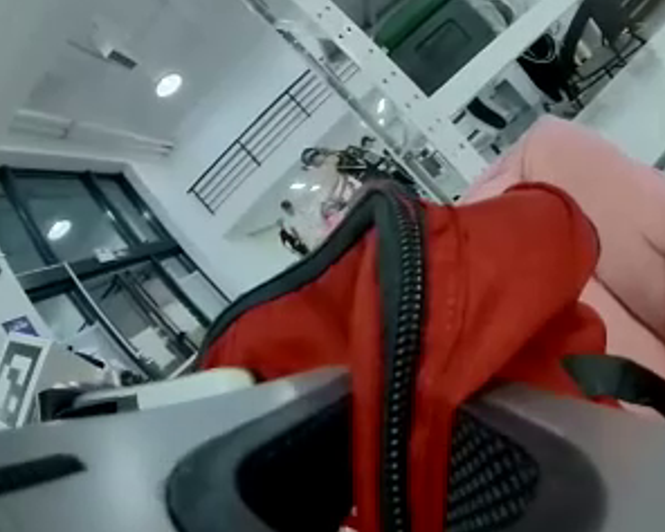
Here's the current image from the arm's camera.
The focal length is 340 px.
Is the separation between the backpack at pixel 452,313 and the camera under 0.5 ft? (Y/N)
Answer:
Y
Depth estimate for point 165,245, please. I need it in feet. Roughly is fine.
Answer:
Approximately 19 ft.
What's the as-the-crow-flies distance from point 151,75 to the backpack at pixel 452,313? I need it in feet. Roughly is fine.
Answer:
Close to 21 ft.
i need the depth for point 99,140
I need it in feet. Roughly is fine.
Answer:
It's roughly 16 ft from the lens.
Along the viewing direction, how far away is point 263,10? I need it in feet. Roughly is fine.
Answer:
Close to 3 ft.
